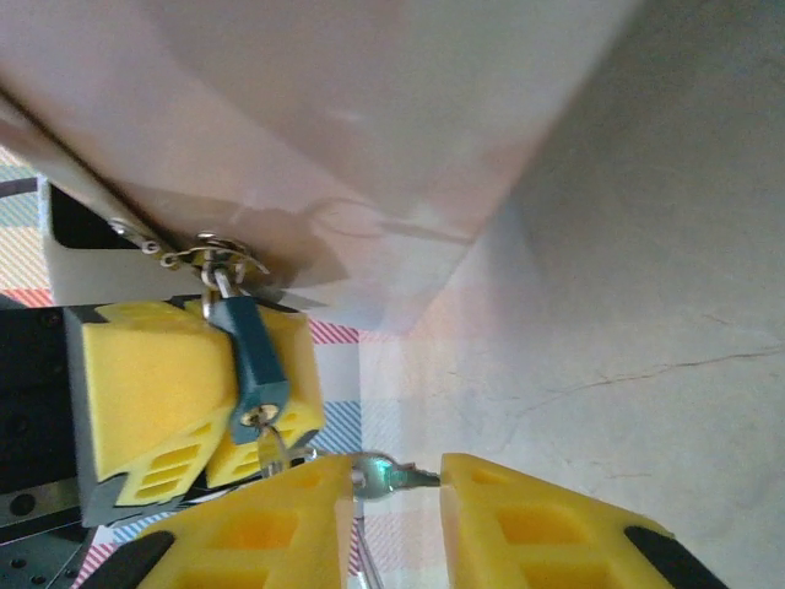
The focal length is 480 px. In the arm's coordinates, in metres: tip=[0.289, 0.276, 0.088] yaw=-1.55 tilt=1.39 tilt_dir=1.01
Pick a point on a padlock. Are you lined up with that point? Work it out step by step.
Padlock: pixel (252, 356)
Spot straight below the gripper: (739, 454)
Offset right in the image ≈ -0.009 m
Offset up in the image ≈ 0.024 m
Image right, in the arm's axes = (cos(yaw), sin(yaw)) = (cos(-1.55), sin(-1.55)) = (0.021, -1.000)
Image up, in the arm's axes = (-sin(yaw), cos(yaw)) = (1.000, 0.021)
Move = offset right × image right + offset up × image up = -0.009 × (0.021, -1.000) + 0.024 × (1.000, 0.021) = (0.024, 0.010) m
New position = tip + move = (0.289, 0.276) + (0.024, 0.010) = (0.313, 0.286) m
Length of the move = √(0.024² + 0.010²) = 0.026 m
Lined up (within 0.02 m)? 0.026 ≥ 0.02, so no
